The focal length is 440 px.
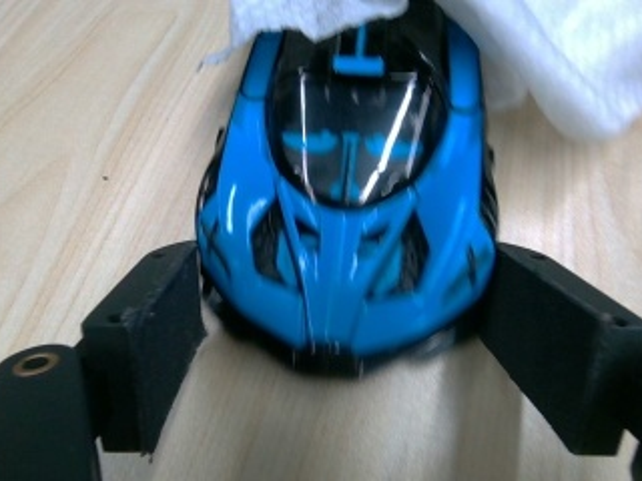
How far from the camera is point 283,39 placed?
102 millimetres

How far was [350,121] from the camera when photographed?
0.092m

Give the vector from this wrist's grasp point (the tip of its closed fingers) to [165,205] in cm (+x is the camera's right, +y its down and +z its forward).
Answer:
(-5.1, -1.8, 1.3)

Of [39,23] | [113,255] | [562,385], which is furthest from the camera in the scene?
[39,23]

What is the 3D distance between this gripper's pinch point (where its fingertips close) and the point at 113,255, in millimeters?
63

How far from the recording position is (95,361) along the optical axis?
60 mm

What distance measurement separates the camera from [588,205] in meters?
0.121

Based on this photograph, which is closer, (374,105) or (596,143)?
(374,105)

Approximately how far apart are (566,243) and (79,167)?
0.144 meters

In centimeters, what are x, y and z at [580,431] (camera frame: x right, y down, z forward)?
(3.9, 2.9, 6.7)

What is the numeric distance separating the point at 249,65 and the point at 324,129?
0.087 ft

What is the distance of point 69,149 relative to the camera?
137 mm

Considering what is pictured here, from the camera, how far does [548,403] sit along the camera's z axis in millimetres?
73

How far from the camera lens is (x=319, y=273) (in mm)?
85

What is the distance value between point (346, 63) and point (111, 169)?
0.083 m

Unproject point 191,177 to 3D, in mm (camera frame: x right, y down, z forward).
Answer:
(-39, -19, 130)

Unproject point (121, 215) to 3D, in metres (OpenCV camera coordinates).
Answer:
(-0.059, -0.007, 0.125)

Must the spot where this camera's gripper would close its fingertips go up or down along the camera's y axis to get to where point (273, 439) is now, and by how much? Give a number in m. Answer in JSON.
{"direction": "down", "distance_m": 0.037}

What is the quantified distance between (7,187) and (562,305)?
152 millimetres

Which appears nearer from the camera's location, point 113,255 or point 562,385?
point 562,385

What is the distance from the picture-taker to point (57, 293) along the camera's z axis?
0.377 ft

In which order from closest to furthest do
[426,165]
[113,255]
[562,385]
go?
[562,385]
[426,165]
[113,255]

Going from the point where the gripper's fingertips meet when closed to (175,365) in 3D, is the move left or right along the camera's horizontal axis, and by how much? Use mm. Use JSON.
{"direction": "left", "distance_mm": 31}

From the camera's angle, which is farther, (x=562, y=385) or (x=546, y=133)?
(x=546, y=133)

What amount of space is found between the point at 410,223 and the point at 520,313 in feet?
0.085

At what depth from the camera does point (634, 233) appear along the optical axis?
117 millimetres
